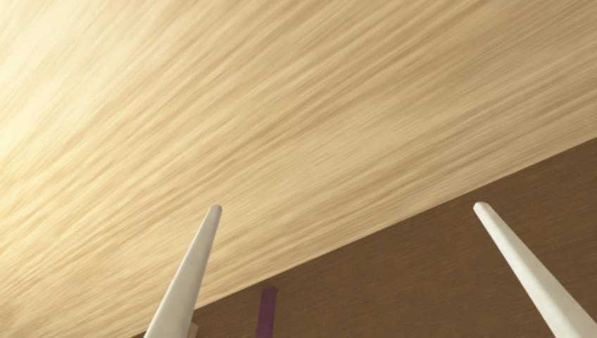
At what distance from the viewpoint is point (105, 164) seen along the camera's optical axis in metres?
0.331

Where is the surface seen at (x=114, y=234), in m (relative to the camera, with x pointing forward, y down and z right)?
(0.399, 0.089, -0.250)

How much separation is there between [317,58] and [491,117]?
178 mm

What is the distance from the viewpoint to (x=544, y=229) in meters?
1.571

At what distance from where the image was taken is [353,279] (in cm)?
188.2

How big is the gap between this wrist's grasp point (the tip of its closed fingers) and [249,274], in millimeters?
379

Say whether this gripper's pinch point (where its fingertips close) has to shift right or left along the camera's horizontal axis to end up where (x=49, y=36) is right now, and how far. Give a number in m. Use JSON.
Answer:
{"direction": "left", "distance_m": 0.232}

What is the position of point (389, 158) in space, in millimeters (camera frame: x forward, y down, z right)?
(314, -11, 97)

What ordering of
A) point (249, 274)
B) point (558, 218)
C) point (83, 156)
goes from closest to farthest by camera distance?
1. point (83, 156)
2. point (249, 274)
3. point (558, 218)

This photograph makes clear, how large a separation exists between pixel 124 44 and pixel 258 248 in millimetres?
282

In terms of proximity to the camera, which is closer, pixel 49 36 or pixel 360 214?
pixel 49 36

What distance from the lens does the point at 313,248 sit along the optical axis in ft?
1.313

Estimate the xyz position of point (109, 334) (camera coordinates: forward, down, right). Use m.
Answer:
(0.563, 0.316, -0.361)

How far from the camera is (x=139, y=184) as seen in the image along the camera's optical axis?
1.136ft

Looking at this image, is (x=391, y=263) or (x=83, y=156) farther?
(x=391, y=263)

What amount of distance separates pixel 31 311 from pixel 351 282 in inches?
65.80

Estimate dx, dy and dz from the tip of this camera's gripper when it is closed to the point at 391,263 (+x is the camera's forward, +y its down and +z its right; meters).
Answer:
(1.675, 0.558, 0.546)

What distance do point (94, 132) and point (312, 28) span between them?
24.6 cm

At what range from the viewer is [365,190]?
340 mm

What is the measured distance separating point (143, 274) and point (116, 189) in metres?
0.168

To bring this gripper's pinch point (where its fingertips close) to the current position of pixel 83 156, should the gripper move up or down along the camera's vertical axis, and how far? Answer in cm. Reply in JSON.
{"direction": "up", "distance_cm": 2.7}

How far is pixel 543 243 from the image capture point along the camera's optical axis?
64.16 inches

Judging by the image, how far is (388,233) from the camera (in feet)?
5.343

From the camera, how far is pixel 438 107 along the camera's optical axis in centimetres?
27.9

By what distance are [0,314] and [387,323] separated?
7.249ft

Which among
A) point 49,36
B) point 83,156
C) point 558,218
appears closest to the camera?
point 49,36

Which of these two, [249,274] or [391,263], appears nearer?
[249,274]
